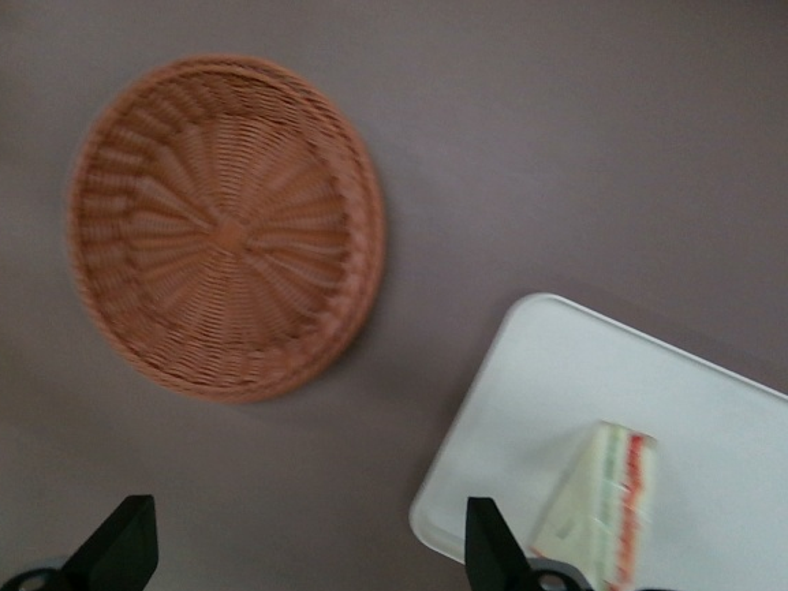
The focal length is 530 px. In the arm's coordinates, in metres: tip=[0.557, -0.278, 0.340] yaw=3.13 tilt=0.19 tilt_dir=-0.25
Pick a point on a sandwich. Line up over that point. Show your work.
Sandwich: at (601, 500)
Spot straight below the gripper: (405, 347)
Offset right in the image ≈ 0.164 m
Offset up in the image ≈ -0.116 m
Image right, in the arm's axes = (cos(yaw), sin(yaw)) = (cos(3.13), sin(3.13)) = (-1.000, 0.012)
Image up, in the arm's axes = (-sin(yaw), cos(yaw)) = (-0.012, -1.000)
Move = offset right * image right + offset up * image up = 0.164 * (-1.000, 0.012) + (-0.116) * (-0.012, -1.000) = (-0.163, 0.118) m
New position = tip + move = (0.557, -0.278) + (-0.163, 0.118) = (0.394, -0.160) m
Distance to move = sqrt((-0.163)^2 + 0.118^2) = 0.201 m
Already lined up (within 0.02 m)? 0.201 >= 0.02, so no
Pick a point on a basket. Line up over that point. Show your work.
Basket: at (227, 225)
Spot straight below the gripper: (405, 347)
Offset right in the image ≈ -0.162 m
Offset up in the image ≈ 0.113 m
Image right, in the arm's axes = (cos(yaw), sin(yaw)) = (cos(3.13), sin(3.13)) = (-1.000, 0.012)
Image up, in the arm's axes = (-sin(yaw), cos(yaw)) = (-0.012, -1.000)
Move = offset right * image right + offset up * image up = -0.162 * (-1.000, 0.012) + 0.113 * (-0.012, -1.000) = (0.161, -0.115) m
New position = tip + move = (0.557, -0.278) + (0.161, -0.115) = (0.718, -0.393) m
Distance to move = sqrt(0.161^2 + (-0.115)^2) = 0.198 m
Already lined up (within 0.02 m)? 0.198 >= 0.02, so no
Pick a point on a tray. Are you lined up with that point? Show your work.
Tray: at (679, 411)
Spot straight below the gripper: (405, 347)
Offset right in the image ≈ 0.239 m
Offset up in the image ≈ -0.053 m
Image right, in the arm's axes = (cos(yaw), sin(yaw)) = (cos(3.13), sin(3.13)) = (-1.000, 0.012)
Image up, in the arm's axes = (-sin(yaw), cos(yaw)) = (-0.012, -1.000)
Move = offset right * image right + offset up * image up = 0.239 * (-1.000, 0.012) + (-0.053) * (-0.012, -1.000) = (-0.238, 0.056) m
New position = tip + move = (0.557, -0.278) + (-0.238, 0.056) = (0.319, -0.222) m
Distance to move = sqrt((-0.238)^2 + 0.056^2) = 0.244 m
Lined up (within 0.02 m)? 0.244 >= 0.02, so no
